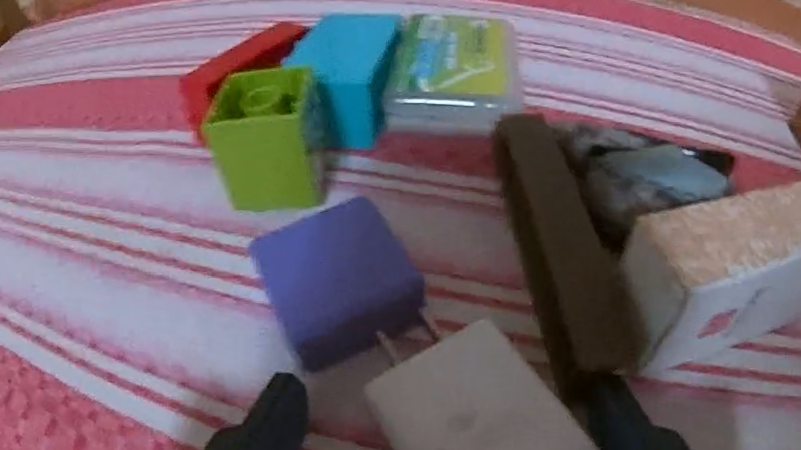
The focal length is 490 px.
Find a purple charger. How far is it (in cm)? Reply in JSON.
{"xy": [340, 279], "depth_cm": 12.5}
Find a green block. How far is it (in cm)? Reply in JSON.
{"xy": [265, 148], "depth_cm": 13.9}
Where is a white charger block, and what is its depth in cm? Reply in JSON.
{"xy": [486, 437], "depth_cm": 9.9}
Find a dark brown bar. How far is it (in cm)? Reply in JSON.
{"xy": [566, 255], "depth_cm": 12.4}
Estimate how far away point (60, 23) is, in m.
0.32
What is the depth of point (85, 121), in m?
0.21
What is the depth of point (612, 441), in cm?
9.5
